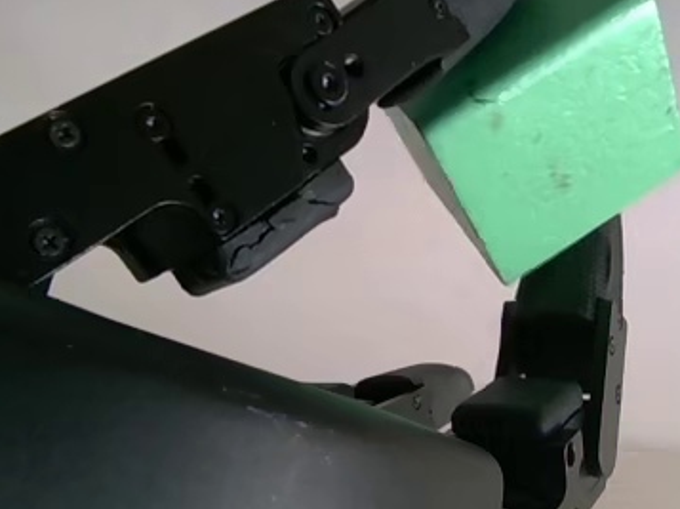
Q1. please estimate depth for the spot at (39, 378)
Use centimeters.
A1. ~5.8 cm

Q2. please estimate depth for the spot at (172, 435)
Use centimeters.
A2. ~6.3 cm

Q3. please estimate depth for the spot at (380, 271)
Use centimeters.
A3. ~40.8 cm

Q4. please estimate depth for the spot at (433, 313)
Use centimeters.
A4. ~42.9 cm

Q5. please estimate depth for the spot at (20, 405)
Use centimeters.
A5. ~5.7 cm

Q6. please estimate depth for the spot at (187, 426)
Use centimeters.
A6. ~6.4 cm

